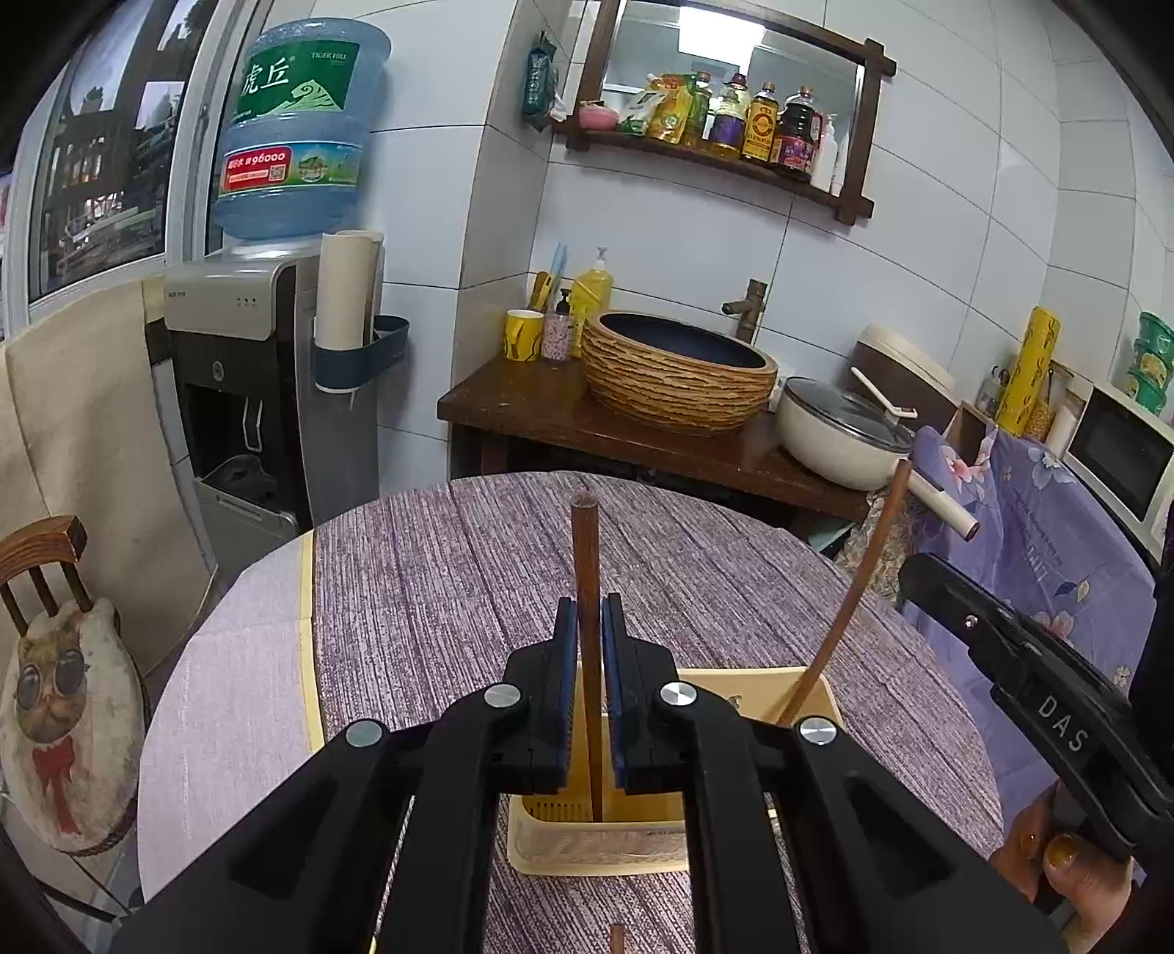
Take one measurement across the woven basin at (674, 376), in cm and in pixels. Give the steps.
True size ~ 33.9 cm
Opposite edges: (582, 346), (764, 404)
Size in the image = sqrt((764 - 582)**2 + (404 - 346)**2) = 191 px
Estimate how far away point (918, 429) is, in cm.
77.9
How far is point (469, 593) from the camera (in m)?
0.388
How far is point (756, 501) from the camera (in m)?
0.776
